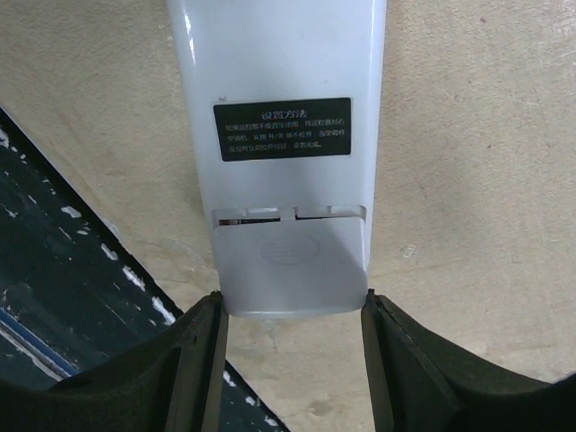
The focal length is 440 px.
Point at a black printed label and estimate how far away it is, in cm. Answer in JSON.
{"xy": [280, 129], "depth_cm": 11.7}
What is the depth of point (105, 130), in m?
0.139
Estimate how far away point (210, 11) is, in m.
0.100
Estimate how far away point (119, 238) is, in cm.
16.3
